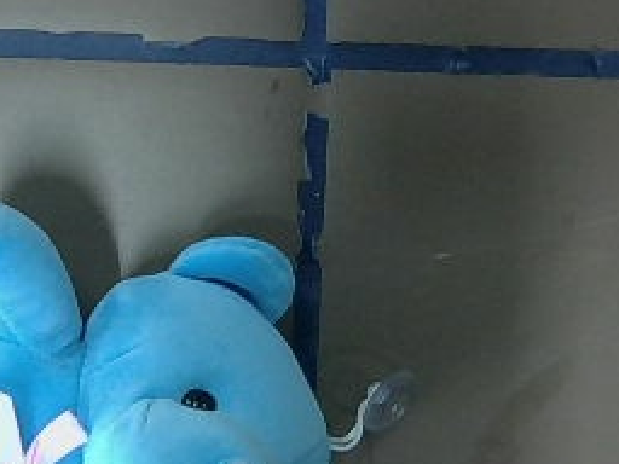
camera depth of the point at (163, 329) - 37 centimeters
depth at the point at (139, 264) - 42 centimeters
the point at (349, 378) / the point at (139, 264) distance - 9 centimeters
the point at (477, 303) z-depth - 43 centimeters
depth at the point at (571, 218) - 43 centimeters
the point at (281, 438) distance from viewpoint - 36 centimeters
